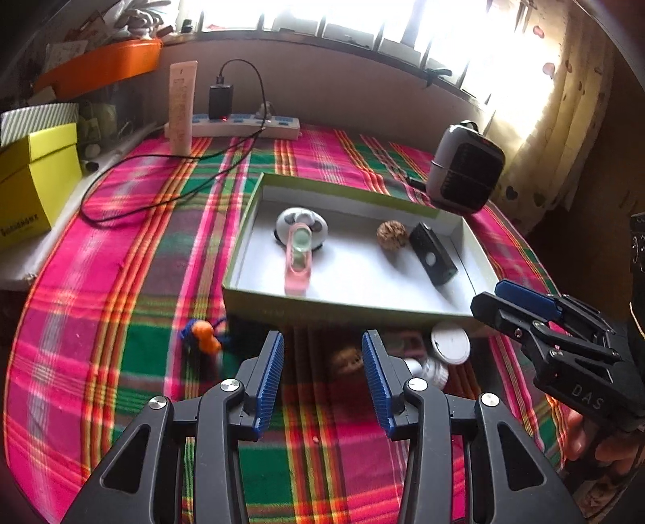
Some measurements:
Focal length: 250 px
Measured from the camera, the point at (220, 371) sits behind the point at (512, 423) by 9 cm.
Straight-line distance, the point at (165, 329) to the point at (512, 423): 19 cm.
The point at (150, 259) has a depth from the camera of 18 cm.
